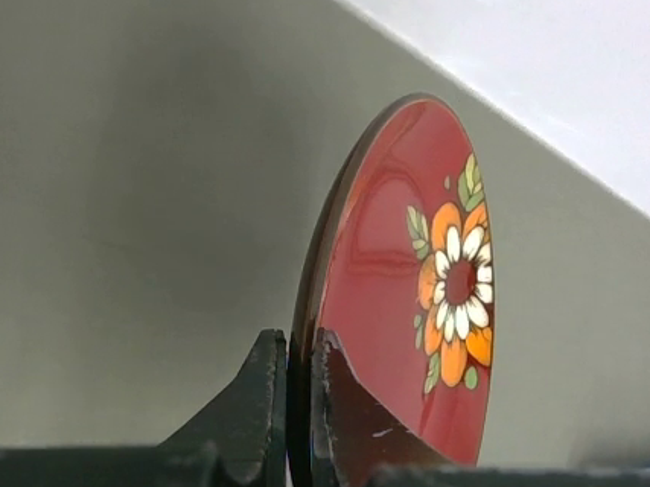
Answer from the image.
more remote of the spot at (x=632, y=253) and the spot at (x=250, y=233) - the spot at (x=632, y=253)
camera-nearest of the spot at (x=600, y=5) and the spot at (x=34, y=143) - the spot at (x=34, y=143)
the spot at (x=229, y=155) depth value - 26.2 centimeters
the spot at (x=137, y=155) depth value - 23.2 centimeters
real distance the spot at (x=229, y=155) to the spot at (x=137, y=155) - 4.4 centimeters
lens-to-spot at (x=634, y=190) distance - 54.6 centimeters
